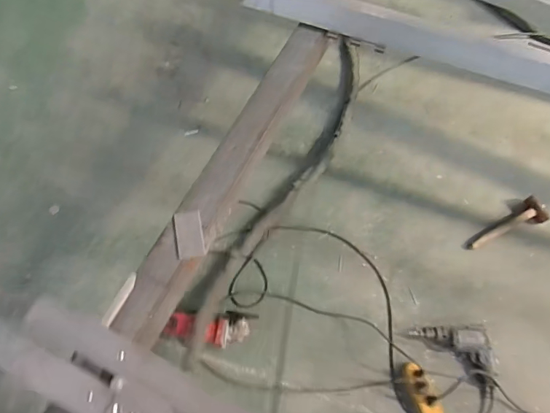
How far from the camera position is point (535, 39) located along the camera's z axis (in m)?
1.651

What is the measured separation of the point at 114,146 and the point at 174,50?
423 mm

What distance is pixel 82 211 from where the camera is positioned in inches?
53.13

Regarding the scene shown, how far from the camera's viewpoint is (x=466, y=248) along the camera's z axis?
130.2cm

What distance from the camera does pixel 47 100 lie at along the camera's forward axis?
1.471 metres

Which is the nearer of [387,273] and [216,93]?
[387,273]

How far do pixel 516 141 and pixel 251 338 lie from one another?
1077mm

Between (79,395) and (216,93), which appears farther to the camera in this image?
(216,93)

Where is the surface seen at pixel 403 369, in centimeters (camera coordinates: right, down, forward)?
(33.2, 42.1, 113.1)

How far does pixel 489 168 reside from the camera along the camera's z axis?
1.436 meters

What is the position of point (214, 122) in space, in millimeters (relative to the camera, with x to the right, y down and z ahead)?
(-198, -276, 1448)

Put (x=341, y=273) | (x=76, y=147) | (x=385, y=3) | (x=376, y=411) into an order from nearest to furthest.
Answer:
1. (x=376, y=411)
2. (x=341, y=273)
3. (x=76, y=147)
4. (x=385, y=3)

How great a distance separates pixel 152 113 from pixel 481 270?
1.145m

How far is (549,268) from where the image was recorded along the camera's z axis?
125.9 centimetres

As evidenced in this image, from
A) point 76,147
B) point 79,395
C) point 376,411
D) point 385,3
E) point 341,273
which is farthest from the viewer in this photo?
point 385,3

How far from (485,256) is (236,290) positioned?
73.4 centimetres

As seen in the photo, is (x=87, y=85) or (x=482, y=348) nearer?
(x=482, y=348)

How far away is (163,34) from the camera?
5.297ft

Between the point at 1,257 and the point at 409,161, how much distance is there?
1.253 meters

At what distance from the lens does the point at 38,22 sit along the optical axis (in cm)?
161.2

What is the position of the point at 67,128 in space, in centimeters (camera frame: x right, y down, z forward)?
(-67.0, -25.3, 143.2)

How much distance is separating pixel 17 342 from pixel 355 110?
44.54 inches

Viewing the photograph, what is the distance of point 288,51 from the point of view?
1.042 m
